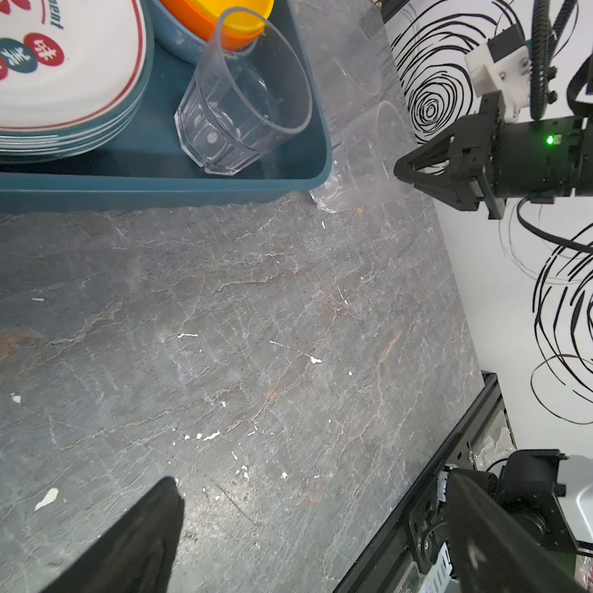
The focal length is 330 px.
Q: Which way should the end effector shift to line up with the blue bowl at x=175, y=38, left or right?
A: left
Q: How far must the arm move sideways so the gripper is aligned with the orange bowl at x=244, y=23?
A: That's 5.2 cm to the left.
Q: Camera view: the top plate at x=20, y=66 left or right of the gripper?
A: That's left.
